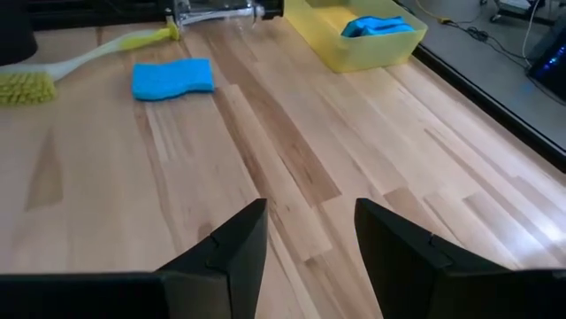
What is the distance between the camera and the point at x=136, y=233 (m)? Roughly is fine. 0.27 m.
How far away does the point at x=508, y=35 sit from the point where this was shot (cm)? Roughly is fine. Close to 283 cm.
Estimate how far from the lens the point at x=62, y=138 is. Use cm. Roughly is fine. I'd estimate 33 cm.
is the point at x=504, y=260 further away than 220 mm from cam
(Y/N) Y.
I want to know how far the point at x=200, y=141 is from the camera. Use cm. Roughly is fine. Around 35 cm.
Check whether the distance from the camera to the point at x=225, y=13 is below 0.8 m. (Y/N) Y.
